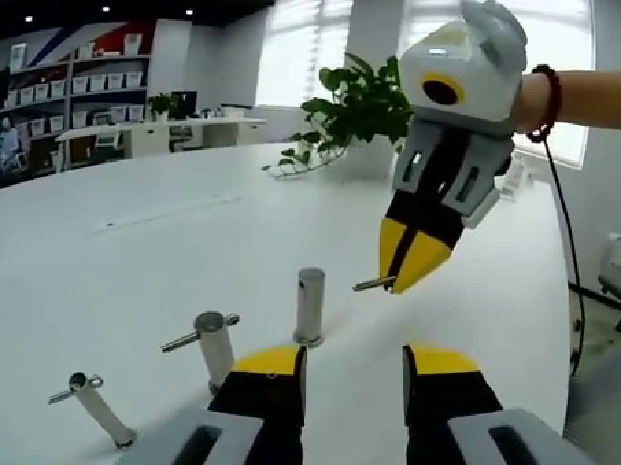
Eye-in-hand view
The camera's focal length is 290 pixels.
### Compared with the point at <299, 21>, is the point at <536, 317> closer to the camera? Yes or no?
Yes.

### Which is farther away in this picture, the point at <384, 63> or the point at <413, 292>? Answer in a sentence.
Given the point at <384, 63> and the point at <413, 292>, the farther one from the lens is the point at <384, 63>.

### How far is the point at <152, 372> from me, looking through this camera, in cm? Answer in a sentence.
The distance from the camera to the point at <152, 372> is 17.9 cm.

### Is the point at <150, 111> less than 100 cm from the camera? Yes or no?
No.

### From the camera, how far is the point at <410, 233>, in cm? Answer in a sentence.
The distance from the camera to the point at <410, 233> is 18.4 cm.

